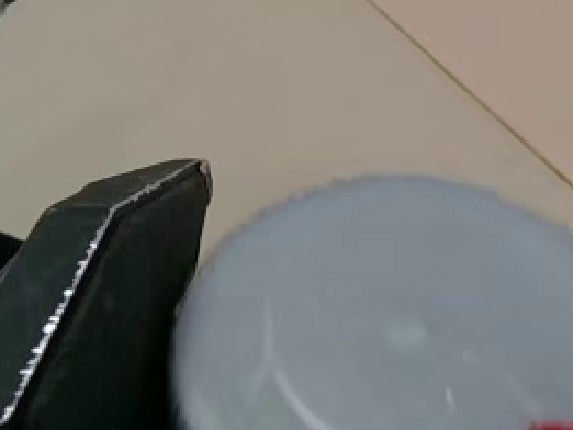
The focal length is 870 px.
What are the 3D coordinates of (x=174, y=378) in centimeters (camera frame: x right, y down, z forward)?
(-0.9, 1.4, 7.7)

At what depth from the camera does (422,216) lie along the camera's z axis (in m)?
0.084

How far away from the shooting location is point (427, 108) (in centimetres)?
42.1

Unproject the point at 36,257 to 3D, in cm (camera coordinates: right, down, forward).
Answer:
(-2.0, 0.3, 7.4)

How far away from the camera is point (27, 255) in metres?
0.075

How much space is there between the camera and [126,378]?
77mm

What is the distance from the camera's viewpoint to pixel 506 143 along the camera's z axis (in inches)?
16.03

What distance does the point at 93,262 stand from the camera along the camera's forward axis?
0.074m

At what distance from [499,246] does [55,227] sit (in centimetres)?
4.0

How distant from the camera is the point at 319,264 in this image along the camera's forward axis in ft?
0.261

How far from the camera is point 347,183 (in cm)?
8.8

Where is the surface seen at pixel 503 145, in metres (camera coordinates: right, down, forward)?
(0.104, -0.033, 0.405)

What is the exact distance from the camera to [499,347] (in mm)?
76

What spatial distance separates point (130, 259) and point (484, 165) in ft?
1.078
